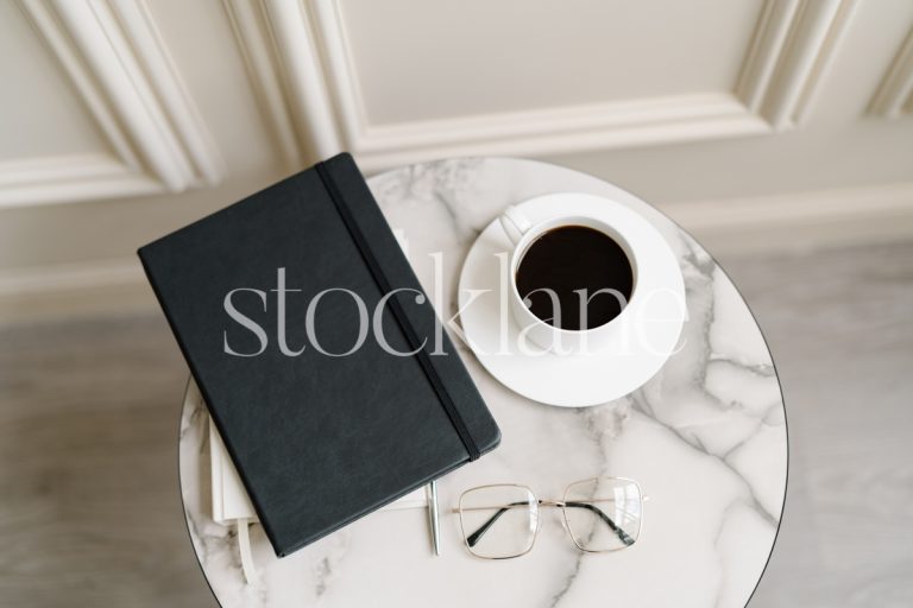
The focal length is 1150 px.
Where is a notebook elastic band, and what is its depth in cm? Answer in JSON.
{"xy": [400, 312], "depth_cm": 74.3}
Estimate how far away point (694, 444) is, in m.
0.761
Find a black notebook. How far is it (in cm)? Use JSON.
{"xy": [318, 354], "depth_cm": 73.8}
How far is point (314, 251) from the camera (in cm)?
76.0
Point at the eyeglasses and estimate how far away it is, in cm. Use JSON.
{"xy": [578, 506], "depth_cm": 74.7}
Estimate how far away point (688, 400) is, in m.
0.771
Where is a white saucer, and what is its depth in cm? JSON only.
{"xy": [573, 368], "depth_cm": 76.5}
